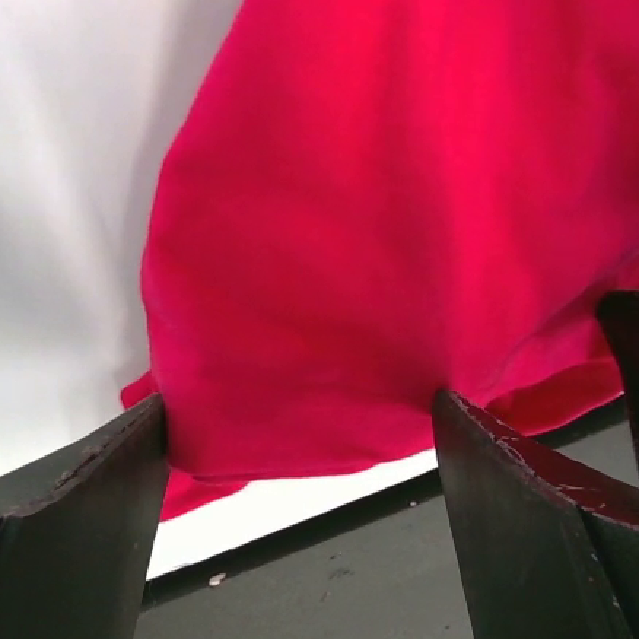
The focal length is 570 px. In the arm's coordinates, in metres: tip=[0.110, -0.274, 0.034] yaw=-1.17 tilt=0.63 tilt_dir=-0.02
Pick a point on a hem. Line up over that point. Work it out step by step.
Hem: at (318, 420)
Spot straight below the gripper: (301, 404)
Offset right in the image: about 0.004 m
Offset up in the image: about -0.004 m
Image right, in the arm's axes = (cos(yaw), sin(yaw)) = (cos(-1.17), sin(-1.17)) = (0.390, -0.921)
Image up, in the arm's axes = (-sin(yaw), cos(yaw)) = (0.921, 0.390)
Move = offset right * image right + offset up * image up = 0.004 * (0.390, -0.921) + (-0.004) * (0.921, 0.390) = (-0.002, -0.005) m
Goal = tip + move = (0.110, -0.274) + (-0.002, -0.005) = (0.108, -0.279) m
Length of the move = sqrt((-0.002)^2 + (-0.005)^2) = 0.005 m
Lined up to begin with (within 0.02 m)? 0.005 < 0.02, so yes
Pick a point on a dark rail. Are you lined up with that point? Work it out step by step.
Dark rail: at (318, 595)
Spot straight below the gripper: (301, 404)
Offset right in the image: about 0.014 m
Offset up in the image: about -0.090 m
Image right, in the arm's axes = (cos(yaw), sin(yaw)) = (cos(-1.17), sin(-1.17)) = (0.390, -0.921)
Image up, in the arm's axes = (-sin(yaw), cos(yaw)) = (0.921, 0.390)
Move = offset right * image right + offset up * image up = 0.014 * (0.390, -0.921) + (-0.090) * (0.921, 0.390) = (-0.077, -0.048) m
Goal = tip + move = (0.110, -0.274) + (-0.077, -0.048) = (0.033, -0.322) m
Length of the move = sqrt((-0.077)^2 + (-0.048)^2) = 0.091 m
Lined up (within 0.02 m)? 0.091 >= 0.02, so no
